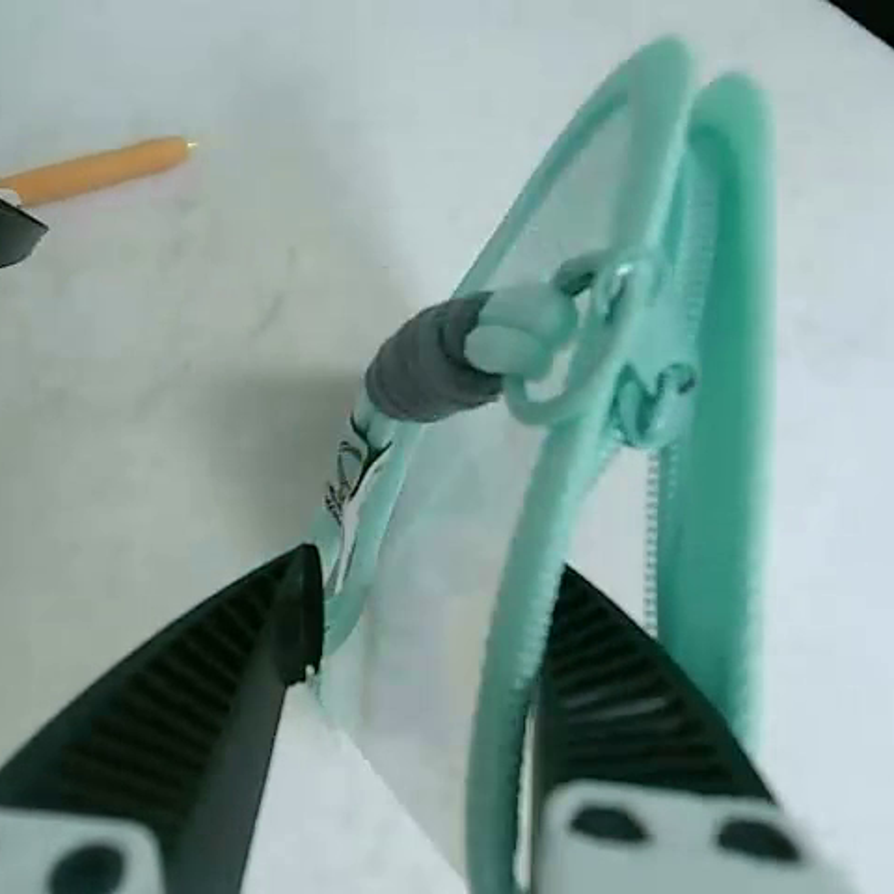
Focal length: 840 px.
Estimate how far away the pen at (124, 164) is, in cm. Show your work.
True size ≈ 6.8 cm
Edge pixels: (13, 193), (194, 147)
Size in pixels = √((194 - 13)² + (193 - 147)²) = 187 px
Depth = focal length × true size / size in pixels = 840 × 6.8 / 187 = 30.5 cm
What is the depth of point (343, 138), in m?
0.335
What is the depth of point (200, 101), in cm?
33.0
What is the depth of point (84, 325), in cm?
31.3
